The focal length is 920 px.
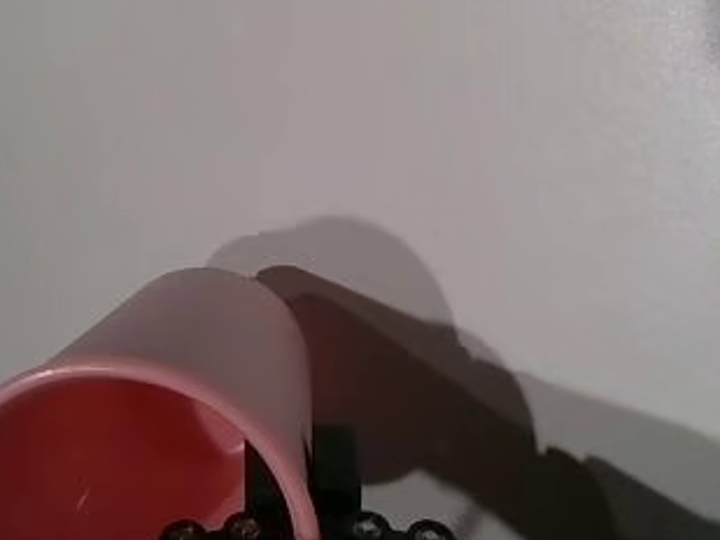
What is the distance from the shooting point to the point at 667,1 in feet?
0.624

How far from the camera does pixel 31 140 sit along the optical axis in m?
0.306

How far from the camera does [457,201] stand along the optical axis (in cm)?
22.2

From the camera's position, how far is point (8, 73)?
12.19 inches

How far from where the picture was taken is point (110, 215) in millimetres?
289

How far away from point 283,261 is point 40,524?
0.100m

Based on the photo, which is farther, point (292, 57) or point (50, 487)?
point (292, 57)

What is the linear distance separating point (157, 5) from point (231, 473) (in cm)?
14.0

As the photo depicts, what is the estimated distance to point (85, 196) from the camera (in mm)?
295

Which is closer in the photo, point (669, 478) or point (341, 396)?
point (669, 478)

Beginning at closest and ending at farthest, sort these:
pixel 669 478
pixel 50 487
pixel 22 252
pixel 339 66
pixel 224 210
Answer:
pixel 50 487 → pixel 669 478 → pixel 339 66 → pixel 224 210 → pixel 22 252

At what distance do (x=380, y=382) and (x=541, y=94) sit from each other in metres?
0.084

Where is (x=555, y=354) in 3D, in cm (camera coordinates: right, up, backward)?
(4.3, -1.9, -21.4)

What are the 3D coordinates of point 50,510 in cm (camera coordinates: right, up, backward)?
(-6.2, -4.9, -18.1)

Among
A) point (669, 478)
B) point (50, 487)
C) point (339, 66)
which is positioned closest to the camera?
point (50, 487)

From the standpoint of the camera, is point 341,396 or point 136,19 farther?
point 136,19

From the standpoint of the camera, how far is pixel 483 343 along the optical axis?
223 mm

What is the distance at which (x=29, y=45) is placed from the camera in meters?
0.301

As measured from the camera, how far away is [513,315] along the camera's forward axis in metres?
0.218

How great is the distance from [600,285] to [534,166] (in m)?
0.030

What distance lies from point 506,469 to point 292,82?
0.112m

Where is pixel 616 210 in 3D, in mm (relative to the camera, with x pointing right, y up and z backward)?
(54, 13, -202)

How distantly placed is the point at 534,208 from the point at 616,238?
1.9 centimetres
